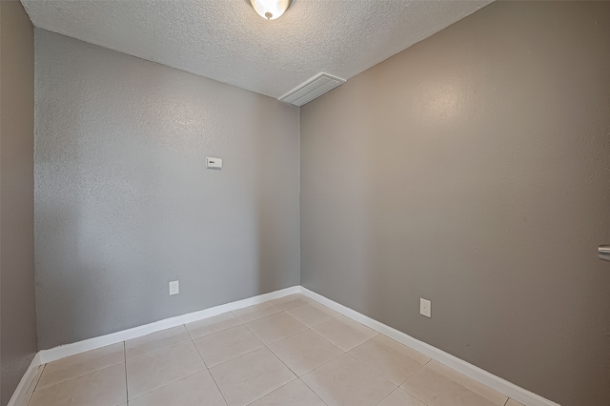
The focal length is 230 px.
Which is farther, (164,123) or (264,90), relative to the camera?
(264,90)

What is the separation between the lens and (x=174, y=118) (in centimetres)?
204

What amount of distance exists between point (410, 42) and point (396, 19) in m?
0.29

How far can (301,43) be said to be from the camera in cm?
172

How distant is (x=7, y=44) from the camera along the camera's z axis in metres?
1.20

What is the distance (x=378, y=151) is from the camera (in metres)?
1.96

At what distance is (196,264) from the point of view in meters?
2.16

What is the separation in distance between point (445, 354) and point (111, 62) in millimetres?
3192

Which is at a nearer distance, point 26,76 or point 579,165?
point 579,165

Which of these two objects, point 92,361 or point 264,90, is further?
point 264,90

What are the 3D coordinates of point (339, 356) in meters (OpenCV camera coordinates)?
(0.24, 1.08, 1.64)

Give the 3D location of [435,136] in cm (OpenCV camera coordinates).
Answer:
(90, -46, 162)

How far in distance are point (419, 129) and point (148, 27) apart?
6.54 ft

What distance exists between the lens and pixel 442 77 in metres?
1.58

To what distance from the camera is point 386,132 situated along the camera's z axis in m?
1.91

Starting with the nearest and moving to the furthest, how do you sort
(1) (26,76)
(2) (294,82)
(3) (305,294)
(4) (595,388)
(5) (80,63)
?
(4) (595,388) < (1) (26,76) < (5) (80,63) < (2) (294,82) < (3) (305,294)

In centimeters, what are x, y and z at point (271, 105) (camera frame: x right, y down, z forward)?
(-38, -109, 261)

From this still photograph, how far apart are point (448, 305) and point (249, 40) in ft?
7.55

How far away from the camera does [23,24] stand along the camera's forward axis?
4.53 ft

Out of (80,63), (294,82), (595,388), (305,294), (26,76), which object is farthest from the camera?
(305,294)

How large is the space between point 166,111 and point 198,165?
511 mm

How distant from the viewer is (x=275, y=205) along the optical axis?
8.73 ft

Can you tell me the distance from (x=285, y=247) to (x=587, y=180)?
2.34 meters
